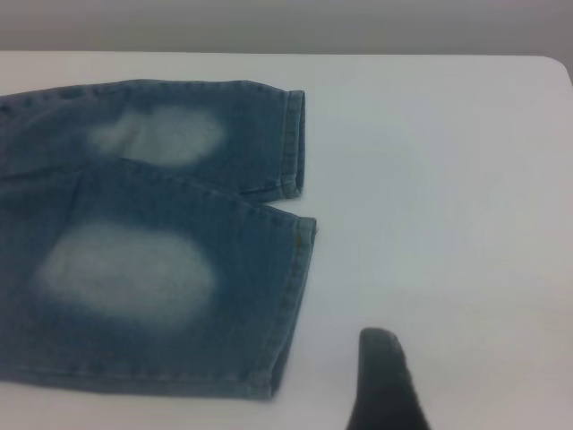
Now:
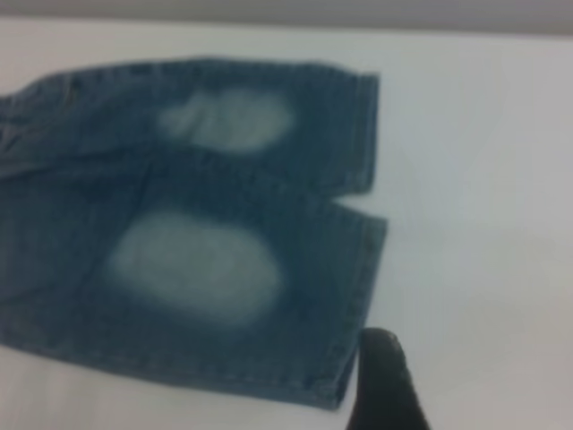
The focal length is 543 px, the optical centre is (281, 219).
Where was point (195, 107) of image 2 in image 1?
[126, 125]
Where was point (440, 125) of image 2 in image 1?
[363, 133]
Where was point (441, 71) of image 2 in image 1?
[362, 86]
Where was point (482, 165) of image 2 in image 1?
[402, 166]
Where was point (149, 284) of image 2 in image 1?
[78, 293]
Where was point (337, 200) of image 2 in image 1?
[267, 204]
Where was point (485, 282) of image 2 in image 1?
[409, 270]
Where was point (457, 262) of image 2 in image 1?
[383, 254]
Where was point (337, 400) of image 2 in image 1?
[272, 390]
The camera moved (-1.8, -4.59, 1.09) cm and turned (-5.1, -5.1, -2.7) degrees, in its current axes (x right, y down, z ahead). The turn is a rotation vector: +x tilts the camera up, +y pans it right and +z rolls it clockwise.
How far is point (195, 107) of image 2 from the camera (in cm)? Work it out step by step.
In image 1: (126, 125)
Lens distortion: small
With the camera's turn undone = (126, 125) rotated by (5.1, 5.1, 2.7) degrees = (180, 71)
Parallax in y = 71 - 107 = -36 px
Pixels from centre = 71 - 219 = -148 px
Depth = (focal length * move down - pixels from centre * move ahead) / parallax = (543 * (-4.59) - (-148) * 1.09) / (-36) = (-2492.37 - (-161.32)) / (-36) = -2331.05 / (-36) = 64.8 cm
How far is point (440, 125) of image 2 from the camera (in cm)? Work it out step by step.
In image 1: (363, 133)
Lens distortion: small
With the camera's turn undone = (363, 133) rotated by (5.1, 5.1, 2.7) degrees = (421, 86)
Parallax in y = 86 - 125 = -39 px
Pixels from centre = 86 - 219 = -133 px
Depth = (focal length * move down - pixels from centre * move ahead) / parallax = (543 * (-4.59) - (-133) * 1.09) / (-39) = (-2492.37 - (-144.97)) / (-39) = -2347.4 / (-39) = 60.2 cm
